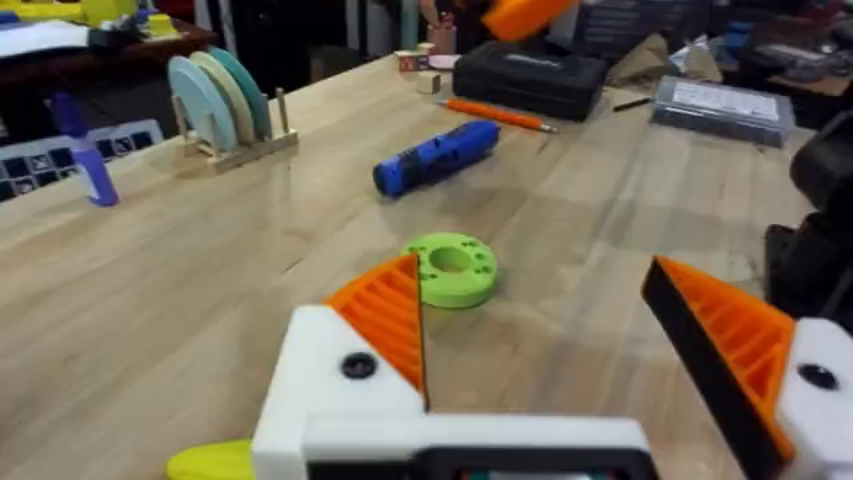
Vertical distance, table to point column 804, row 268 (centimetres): 3.6
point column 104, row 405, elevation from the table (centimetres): 0.0
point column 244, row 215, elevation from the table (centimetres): 0.0
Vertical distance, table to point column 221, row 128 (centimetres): 5.1
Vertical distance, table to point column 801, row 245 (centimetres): 5.3
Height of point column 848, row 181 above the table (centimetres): 13.2
